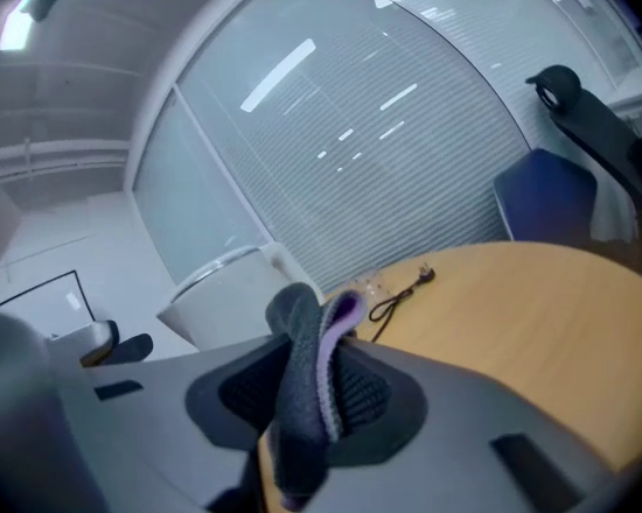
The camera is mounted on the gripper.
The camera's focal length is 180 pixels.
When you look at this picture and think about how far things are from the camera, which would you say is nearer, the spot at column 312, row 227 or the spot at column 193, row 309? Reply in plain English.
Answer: The spot at column 193, row 309 is nearer.
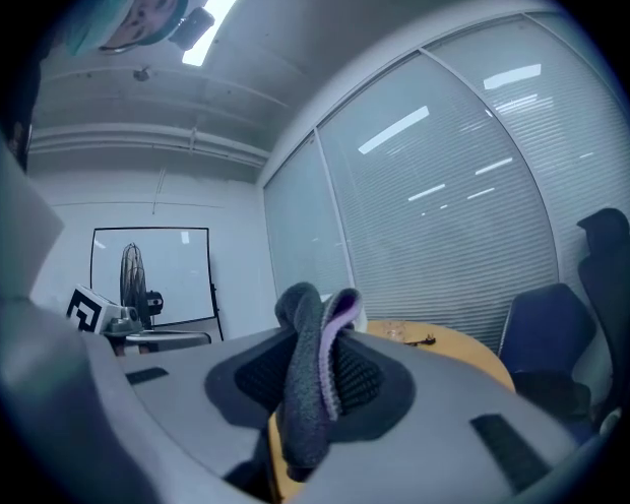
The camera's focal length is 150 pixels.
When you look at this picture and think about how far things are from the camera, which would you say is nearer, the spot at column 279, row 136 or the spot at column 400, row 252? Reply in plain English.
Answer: The spot at column 400, row 252 is nearer.
